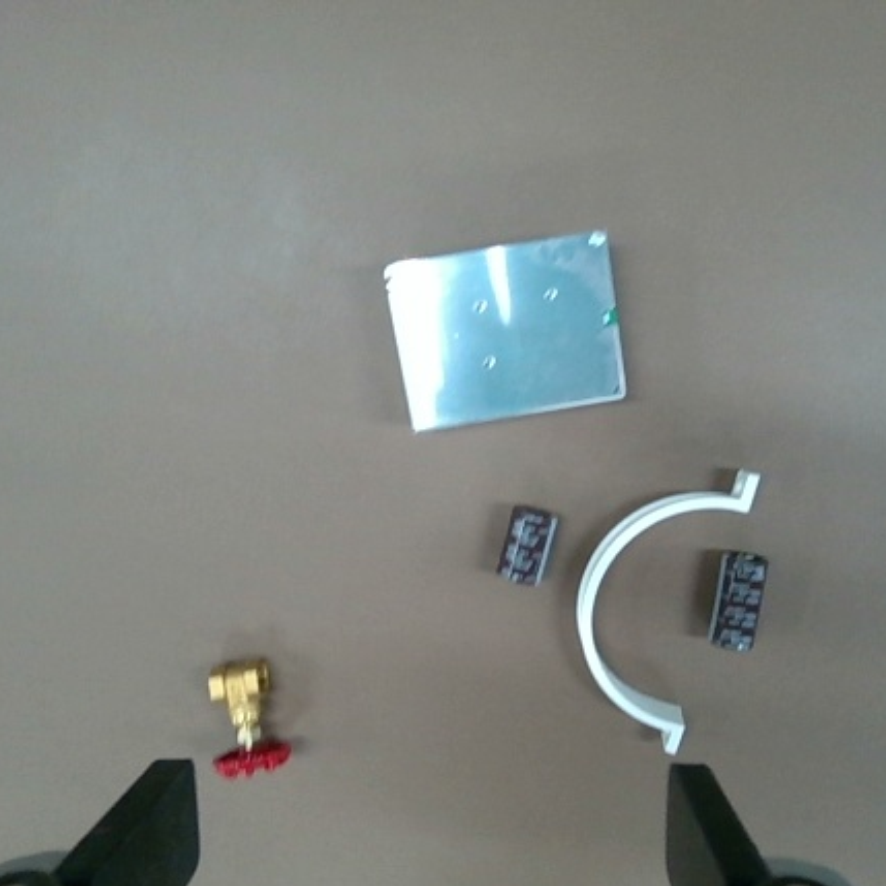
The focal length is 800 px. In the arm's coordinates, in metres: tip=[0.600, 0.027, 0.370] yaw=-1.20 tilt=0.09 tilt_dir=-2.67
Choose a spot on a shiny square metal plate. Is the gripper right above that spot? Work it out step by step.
Shiny square metal plate: at (509, 331)
Spot straight below the gripper: (460, 496)
Error right in the picture ≈ 0.032 m
Error up in the picture ≈ 0.107 m
Picture right, in the arm's axes = (cos(yaw), sin(yaw)) = (cos(-1.20), sin(-1.20)) = (0.362, -0.932)
Picture up, in the arm's axes = (-sin(yaw), cos(yaw)) = (0.932, 0.362)
Move = error right × picture right + error up × picture up = 0.032 × (0.362, -0.932) + 0.107 × (0.932, 0.362) = (0.111, 0.009) m
Goal = tip + move = (0.600, 0.027) + (0.111, 0.009) = (0.711, 0.036) m
Distance to move = √(0.111² + 0.009²) = 0.111 m
Lined up (within 0.02 m)? 0.111 ≥ 0.02, so no
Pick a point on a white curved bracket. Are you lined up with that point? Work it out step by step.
White curved bracket: at (643, 707)
Spot straight below the gripper: (460, 496)
Error right in the picture ≈ 0.122 m
Error up in the picture ≈ -0.145 m
Picture right, in the arm's axes = (cos(yaw), sin(yaw)) = (cos(-1.20), sin(-1.20)) = (0.362, -0.932)
Picture up, in the arm's axes = (-sin(yaw), cos(yaw)) = (0.932, 0.362)
Move = error right × picture right + error up × picture up = 0.122 × (0.362, -0.932) + (-0.145) × (0.932, 0.362) = (-0.091, -0.166) m
Goal = tip + move = (0.600, 0.027) + (-0.091, -0.166) = (0.509, -0.139) m
Distance to move = √((-0.091)² + (-0.166)²) = 0.189 m
Lined up (within 0.02 m)? 0.189 ≥ 0.02, so no
